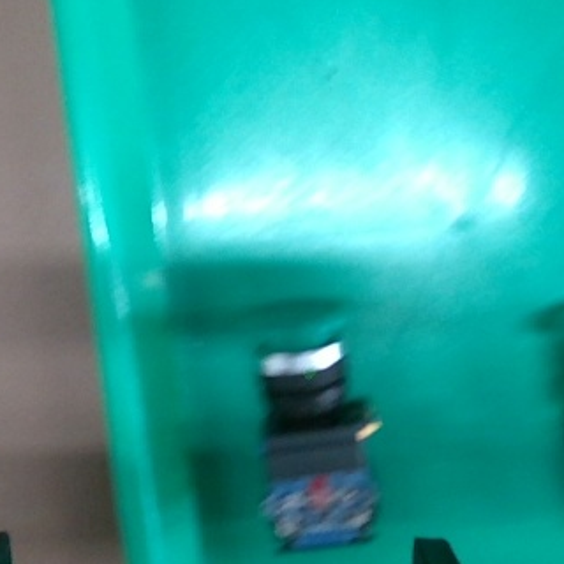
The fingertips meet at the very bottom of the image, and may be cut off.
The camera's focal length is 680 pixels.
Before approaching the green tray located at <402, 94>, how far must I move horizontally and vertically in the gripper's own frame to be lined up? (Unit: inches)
Right: 2.4 in / up: 4.9 in

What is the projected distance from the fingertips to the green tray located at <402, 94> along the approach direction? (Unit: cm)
Approx. 8.6 cm

